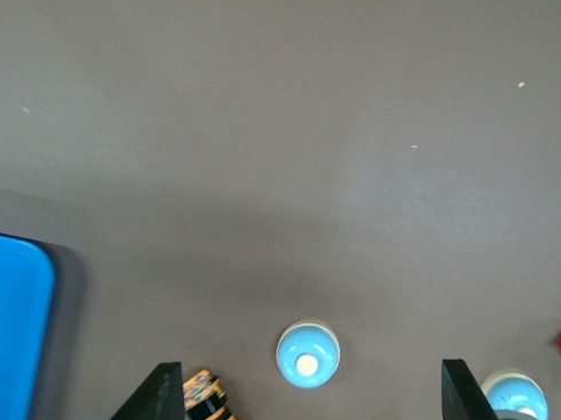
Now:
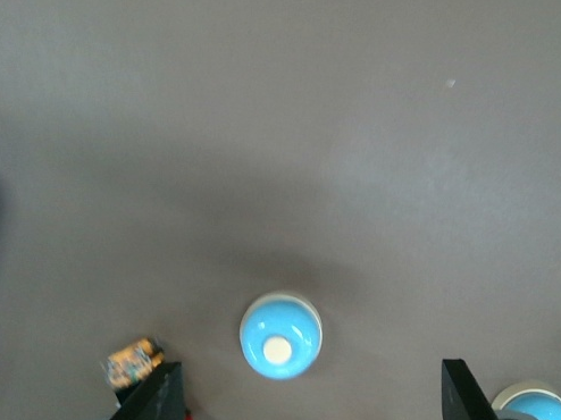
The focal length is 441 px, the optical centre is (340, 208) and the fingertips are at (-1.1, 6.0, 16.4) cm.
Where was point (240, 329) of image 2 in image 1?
[276, 353]
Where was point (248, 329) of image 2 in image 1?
[282, 352]
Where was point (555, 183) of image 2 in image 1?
[504, 212]
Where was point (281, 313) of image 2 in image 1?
[306, 336]
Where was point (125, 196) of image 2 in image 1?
[177, 258]
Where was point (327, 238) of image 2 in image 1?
[335, 275]
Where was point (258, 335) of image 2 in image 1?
[290, 356]
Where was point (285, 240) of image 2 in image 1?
[303, 279]
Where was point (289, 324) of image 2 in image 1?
[313, 344]
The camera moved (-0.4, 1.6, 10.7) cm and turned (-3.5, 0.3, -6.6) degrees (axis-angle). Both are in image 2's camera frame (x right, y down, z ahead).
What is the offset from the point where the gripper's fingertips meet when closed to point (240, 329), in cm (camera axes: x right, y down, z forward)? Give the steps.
Same point in image 1: (276, 353)
Lens distortion: small
Without the rotation = (276, 353) rotated by (3.5, -0.3, 6.6) degrees = (260, 316)
Parallax in x = 260 - 240 = 20 px
Pixels from centre = 260 - 340 = -80 px
Depth = (focal length * move right - pixels from centre * move ahead) / parallax = (441 * (-0.4) - (-80) * 10.7) / 20 = (-176.4 - (-856)) / 20 = 679.6 / 20 = 34.0 cm
Right of the camera = (x - centre x) * depth / focal length = (240 - 340) * 34.0 / 441 = -7.7 cm
Down from the camera = (y - centre y) * depth / focal length = (329 - 208) * 34.0 / 441 = 9.3 cm
Offset = (right, down, depth) - fingertips = (-7.7, 9.3, 34.0) - (-1.1, 6.0, 16.4) = (-6.6, 3.3, 17.6) cm
Between the fingers? no
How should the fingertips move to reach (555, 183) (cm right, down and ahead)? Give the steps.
Same point in image 1: (504, 212)
Lens distortion: small
Without the rotation = (504, 212) rotated by (3.5, -0.3, 6.6) degrees = (501, 204)
Parallax in x = 501 - 555 = -54 px
Pixels from centre = 501 - 340 = 161 px
Depth = (focal length * move right - pixels from centre * move ahead) / parallax = (441 * (-0.4) - 161 * 10.7) / (-54) = (-176.4 - 1722.7) / (-54) = -1899.1 / (-54) = 35.2 cm
Right of the camera = (x - centre x) * depth / focal length = (555 - 340) * 35.2 / 441 = 17.2 cm
Down from the camera = (y - centre y) * depth / focal length = (183 - 208) * 35.2 / 441 = -2.0 cm
Offset = (right, down, depth) - fingertips = (17.2, -2.0, 35.2) - (-1.1, 6.0, 16.4) = (18.3, -8.0, 18.8) cm
Between the fingers? no
